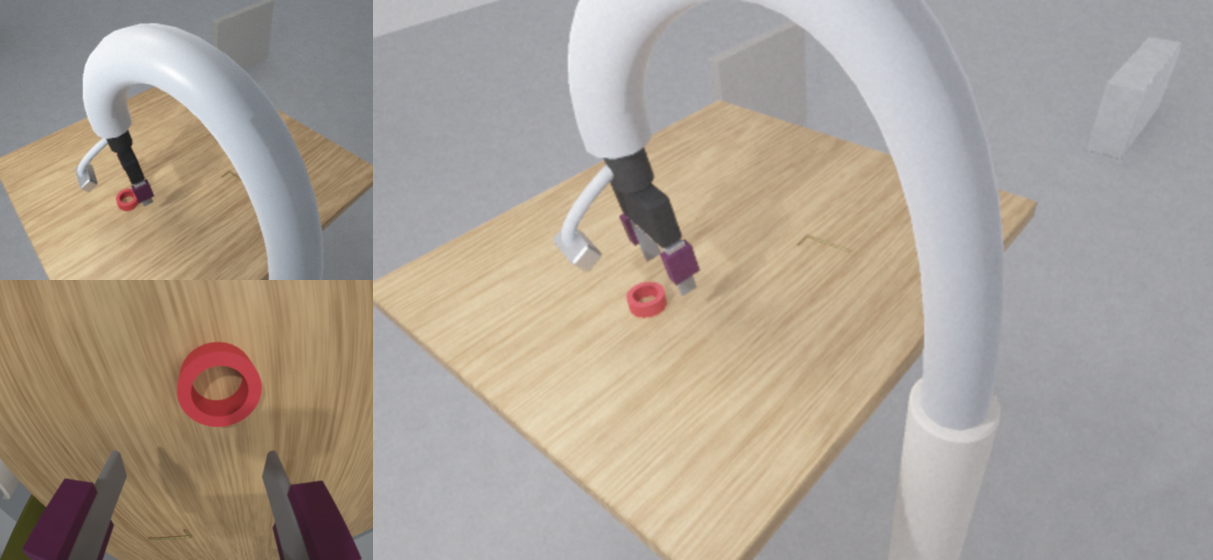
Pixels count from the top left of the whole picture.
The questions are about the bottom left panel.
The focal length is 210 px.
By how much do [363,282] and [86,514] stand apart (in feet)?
0.65

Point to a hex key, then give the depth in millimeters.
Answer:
(173,537), 275 millimeters

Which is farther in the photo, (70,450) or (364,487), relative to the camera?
(364,487)

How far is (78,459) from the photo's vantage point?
183 millimetres

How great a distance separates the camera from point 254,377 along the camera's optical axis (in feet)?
0.34

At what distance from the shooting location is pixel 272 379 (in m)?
0.12

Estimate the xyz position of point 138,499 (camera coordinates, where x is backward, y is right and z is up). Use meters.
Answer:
(-0.216, -0.053, -0.089)

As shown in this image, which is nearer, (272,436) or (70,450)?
(272,436)

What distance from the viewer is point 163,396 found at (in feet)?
0.45

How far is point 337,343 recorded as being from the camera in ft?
0.34

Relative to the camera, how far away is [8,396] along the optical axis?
144 mm

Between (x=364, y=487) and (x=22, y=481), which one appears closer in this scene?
(x=364, y=487)

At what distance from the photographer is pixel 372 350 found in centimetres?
10.3

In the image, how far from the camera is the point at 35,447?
0.592 feet

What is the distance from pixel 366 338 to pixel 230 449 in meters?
0.14

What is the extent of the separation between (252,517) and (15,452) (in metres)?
0.31

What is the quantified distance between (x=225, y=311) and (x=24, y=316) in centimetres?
13.7

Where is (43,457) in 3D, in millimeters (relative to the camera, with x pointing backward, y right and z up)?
(-190, -158, -44)
